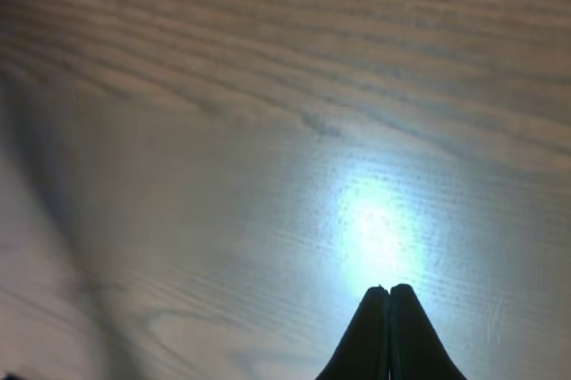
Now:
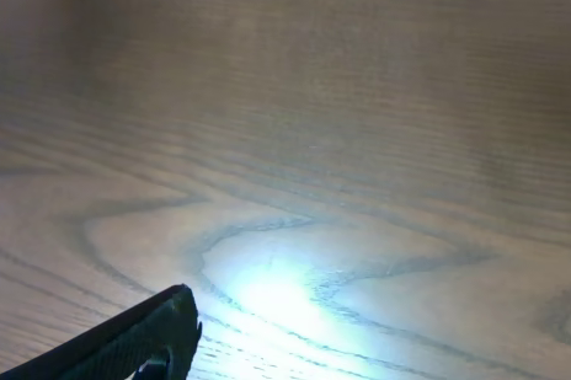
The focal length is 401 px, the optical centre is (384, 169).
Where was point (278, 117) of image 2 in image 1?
hidden
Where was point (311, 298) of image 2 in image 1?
out of view
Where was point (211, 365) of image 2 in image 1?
out of view
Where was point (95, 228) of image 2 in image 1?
[260, 367]
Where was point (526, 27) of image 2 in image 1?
out of view
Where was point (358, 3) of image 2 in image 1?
[489, 219]
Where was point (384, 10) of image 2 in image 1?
[519, 230]
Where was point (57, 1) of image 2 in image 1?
[176, 180]
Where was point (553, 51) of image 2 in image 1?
out of view
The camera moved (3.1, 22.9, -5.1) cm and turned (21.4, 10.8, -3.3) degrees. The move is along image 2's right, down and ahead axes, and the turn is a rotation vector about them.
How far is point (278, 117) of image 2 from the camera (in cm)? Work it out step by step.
Match in image 1: hidden, so can't triangulate
Estimated depth: about 26.8 cm
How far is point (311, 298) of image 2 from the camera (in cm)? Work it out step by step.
Match in image 1: out of view, so can't triangulate
Estimated depth: about 25.6 cm
